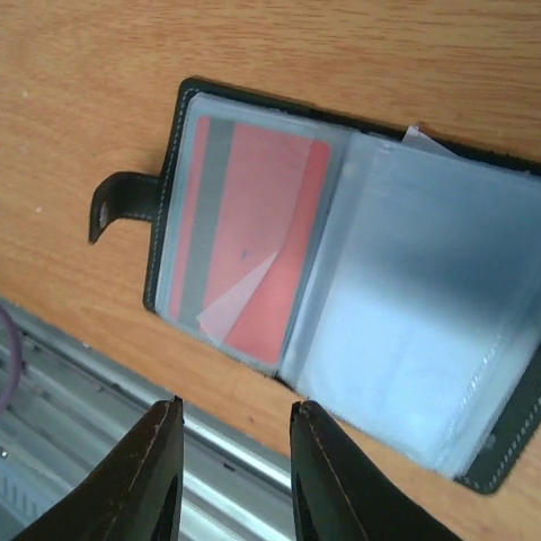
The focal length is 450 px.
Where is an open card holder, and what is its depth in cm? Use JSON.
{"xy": [372, 283], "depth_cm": 14.3}
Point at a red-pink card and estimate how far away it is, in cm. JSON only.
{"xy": [254, 241], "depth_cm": 16.3}
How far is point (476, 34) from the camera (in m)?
0.124
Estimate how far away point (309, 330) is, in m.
0.159
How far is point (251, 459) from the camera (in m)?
0.213
